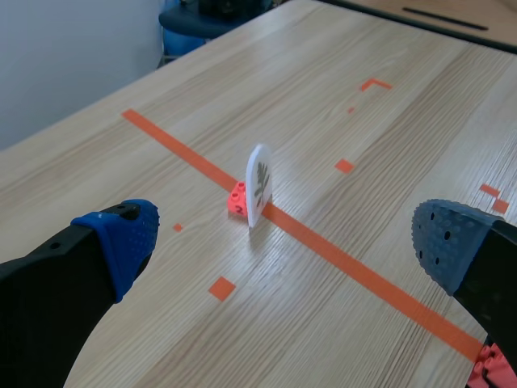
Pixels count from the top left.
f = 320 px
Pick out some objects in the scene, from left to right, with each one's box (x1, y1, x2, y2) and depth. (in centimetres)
1. black office chair: [159, 0, 272, 40], 144.4 cm
2. red toy block: [227, 182, 247, 217], 35.5 cm

